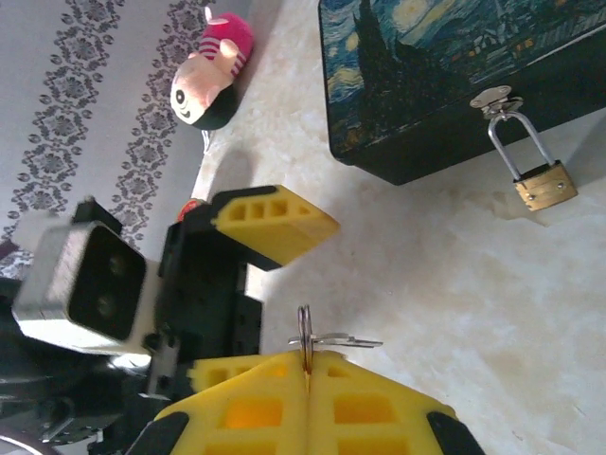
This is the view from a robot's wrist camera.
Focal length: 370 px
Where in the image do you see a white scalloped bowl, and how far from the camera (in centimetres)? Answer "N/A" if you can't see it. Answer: N/A
Where in the image do you see the tiny brass padlock, and how far from the camera (in centimetres)? Answer "N/A" if you can't see it. Answer: (544, 185), 24.3 centimetres
